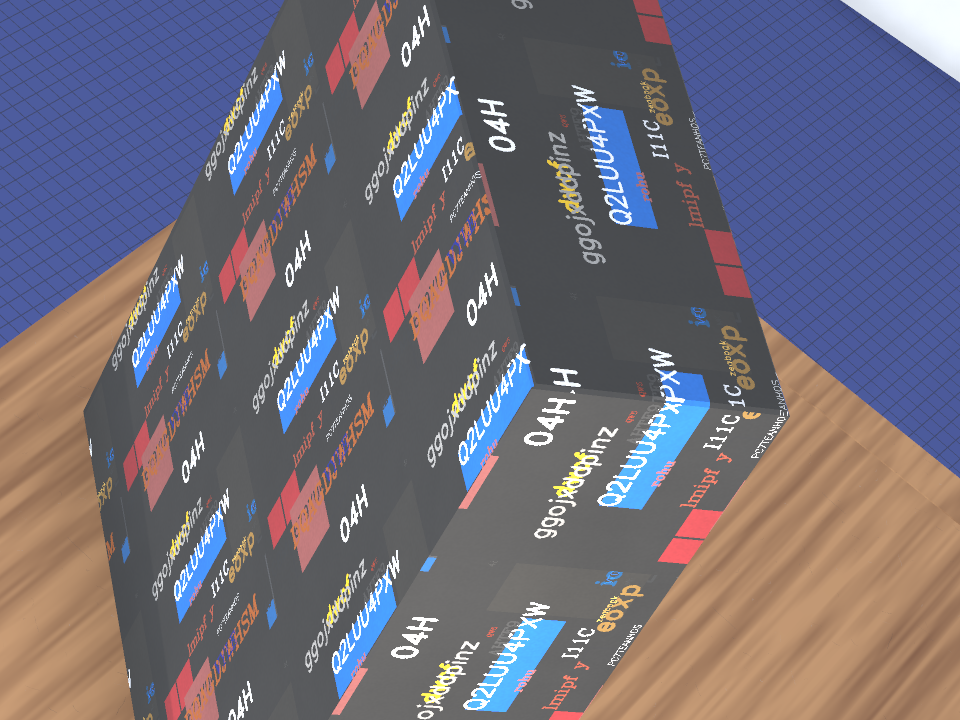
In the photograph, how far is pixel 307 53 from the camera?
2.865 feet

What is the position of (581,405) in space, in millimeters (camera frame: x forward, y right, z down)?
(751, 20, 9)

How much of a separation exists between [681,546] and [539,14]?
12.2 centimetres

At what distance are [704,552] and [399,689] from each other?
0.250 meters

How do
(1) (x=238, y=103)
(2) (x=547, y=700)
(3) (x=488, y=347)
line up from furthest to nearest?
(1) (x=238, y=103)
(2) (x=547, y=700)
(3) (x=488, y=347)

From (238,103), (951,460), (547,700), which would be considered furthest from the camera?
(951,460)

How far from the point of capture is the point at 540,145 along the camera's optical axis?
79.2cm

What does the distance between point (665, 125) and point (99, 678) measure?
22.8 centimetres

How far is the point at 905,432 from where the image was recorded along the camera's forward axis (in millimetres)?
3516

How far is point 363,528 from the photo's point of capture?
814 mm

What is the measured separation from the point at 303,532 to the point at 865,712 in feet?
0.816

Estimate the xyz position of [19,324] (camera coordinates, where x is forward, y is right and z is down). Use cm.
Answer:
(316.5, -39.0, -3.0)

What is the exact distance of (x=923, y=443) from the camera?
3.515m

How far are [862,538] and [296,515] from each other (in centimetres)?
27.9

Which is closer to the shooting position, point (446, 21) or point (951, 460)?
point (446, 21)

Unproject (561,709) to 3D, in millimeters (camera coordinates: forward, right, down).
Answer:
(837, 18, 78)

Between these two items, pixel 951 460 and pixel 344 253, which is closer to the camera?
pixel 344 253

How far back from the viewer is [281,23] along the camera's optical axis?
0.891 meters

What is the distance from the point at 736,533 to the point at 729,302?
0.289 metres

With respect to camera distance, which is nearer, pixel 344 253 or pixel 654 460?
pixel 654 460

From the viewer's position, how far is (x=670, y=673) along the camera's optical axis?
1.018 meters

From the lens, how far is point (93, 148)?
3340mm

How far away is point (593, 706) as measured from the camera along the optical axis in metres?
0.999
